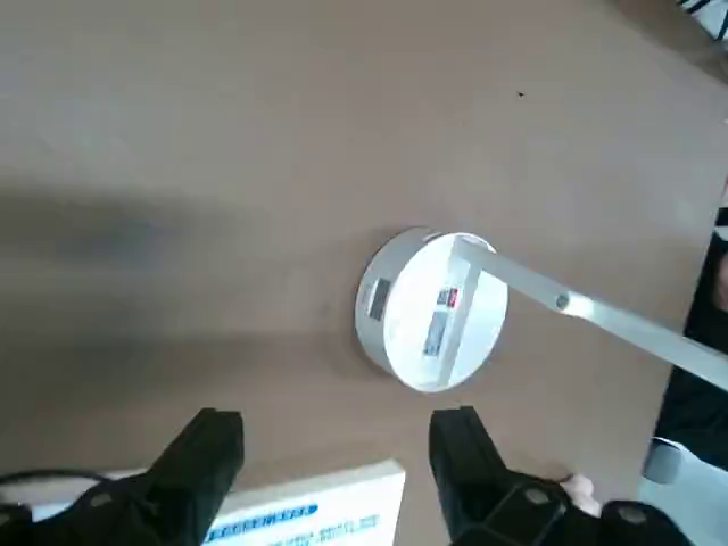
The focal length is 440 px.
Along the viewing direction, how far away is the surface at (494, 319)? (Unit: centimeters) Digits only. 33.8
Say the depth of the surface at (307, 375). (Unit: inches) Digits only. 11.9
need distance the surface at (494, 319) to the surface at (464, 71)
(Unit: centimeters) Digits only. 18.6
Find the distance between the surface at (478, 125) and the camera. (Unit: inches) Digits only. 13.3
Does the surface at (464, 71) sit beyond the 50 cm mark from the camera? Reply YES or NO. NO
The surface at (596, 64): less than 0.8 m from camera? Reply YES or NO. YES
